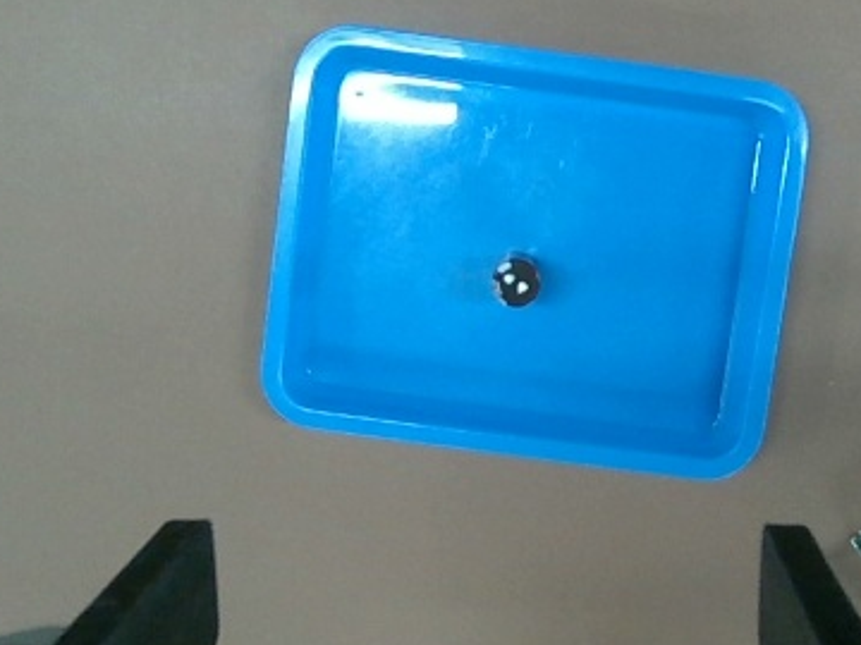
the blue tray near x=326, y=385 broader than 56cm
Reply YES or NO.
NO
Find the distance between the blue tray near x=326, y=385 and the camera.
62.9cm
